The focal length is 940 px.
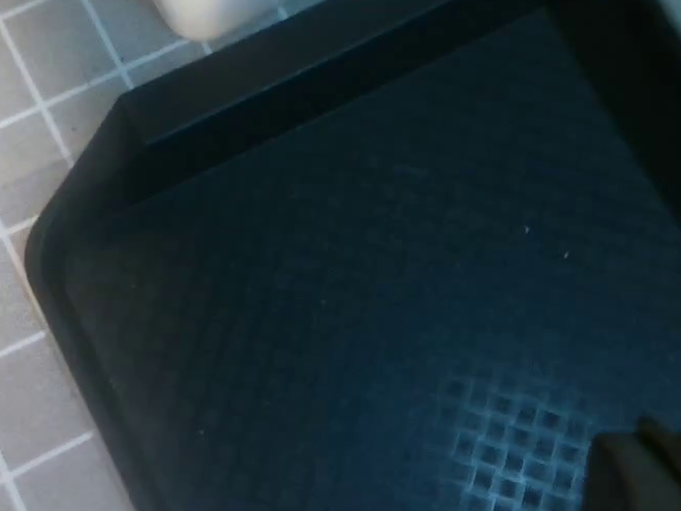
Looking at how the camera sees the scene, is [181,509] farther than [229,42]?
No

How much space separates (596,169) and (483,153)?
5.2cm

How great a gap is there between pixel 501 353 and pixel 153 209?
0.542 ft

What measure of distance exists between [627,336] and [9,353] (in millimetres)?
268

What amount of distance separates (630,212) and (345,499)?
7.08 inches

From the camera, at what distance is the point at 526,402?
0.403m

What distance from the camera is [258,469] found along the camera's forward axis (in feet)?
1.279

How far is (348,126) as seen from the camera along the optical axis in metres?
0.427

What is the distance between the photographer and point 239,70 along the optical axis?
0.403 meters

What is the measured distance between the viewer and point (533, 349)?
0.409 metres

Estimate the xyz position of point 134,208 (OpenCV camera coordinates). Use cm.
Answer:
(-9.1, -2.1, 41.3)

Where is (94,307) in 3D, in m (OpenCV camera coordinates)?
(-0.106, 0.023, 0.403)

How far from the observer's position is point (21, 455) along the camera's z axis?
390 millimetres

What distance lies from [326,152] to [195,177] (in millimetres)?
60

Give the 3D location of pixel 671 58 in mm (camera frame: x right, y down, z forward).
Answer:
(152, -90, 437)

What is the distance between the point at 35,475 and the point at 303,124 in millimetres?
191

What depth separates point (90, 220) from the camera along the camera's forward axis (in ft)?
1.339

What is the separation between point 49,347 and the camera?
1.315 ft

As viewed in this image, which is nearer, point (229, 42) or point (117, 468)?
point (117, 468)

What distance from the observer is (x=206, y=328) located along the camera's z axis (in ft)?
1.322
